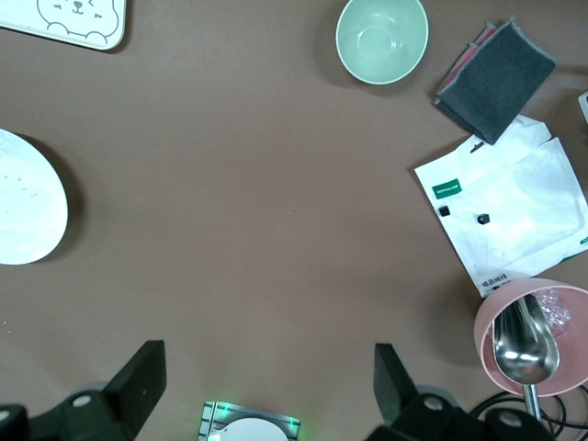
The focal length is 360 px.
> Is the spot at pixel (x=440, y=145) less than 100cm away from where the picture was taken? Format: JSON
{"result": true}
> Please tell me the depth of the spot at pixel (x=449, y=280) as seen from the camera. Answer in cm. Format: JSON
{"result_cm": 61.2}
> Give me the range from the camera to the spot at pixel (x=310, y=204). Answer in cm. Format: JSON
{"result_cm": 58.1}
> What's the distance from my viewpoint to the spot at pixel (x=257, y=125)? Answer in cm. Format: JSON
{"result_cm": 54.8}
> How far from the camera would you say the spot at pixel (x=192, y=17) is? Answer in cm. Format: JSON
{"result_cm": 50.8}
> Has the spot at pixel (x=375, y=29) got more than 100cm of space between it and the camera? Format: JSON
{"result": false}
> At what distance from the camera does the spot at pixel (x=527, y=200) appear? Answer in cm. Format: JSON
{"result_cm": 56.5}
